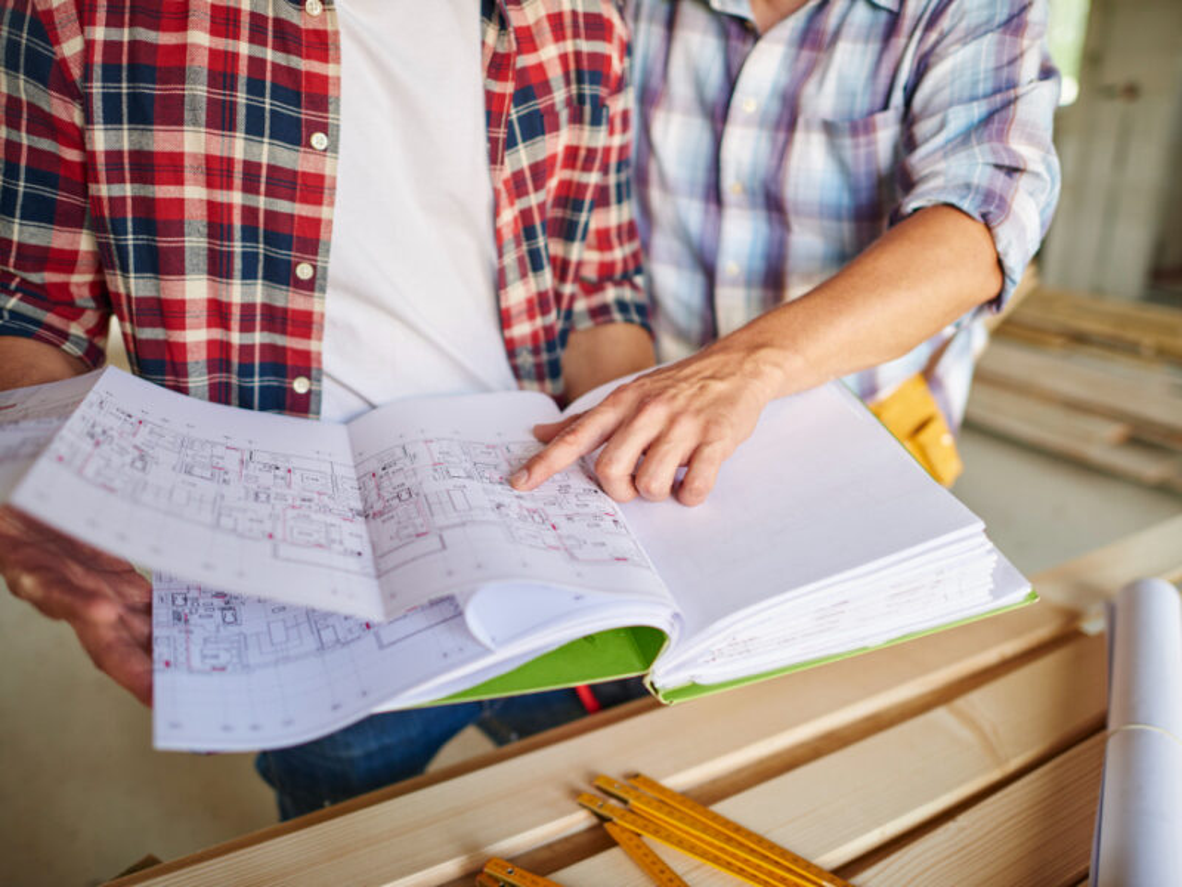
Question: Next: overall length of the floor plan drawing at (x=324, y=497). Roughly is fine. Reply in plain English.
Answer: Looks like 17 inches.

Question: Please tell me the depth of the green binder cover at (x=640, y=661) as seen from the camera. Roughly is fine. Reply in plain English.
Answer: I'd estimate 33 inches.

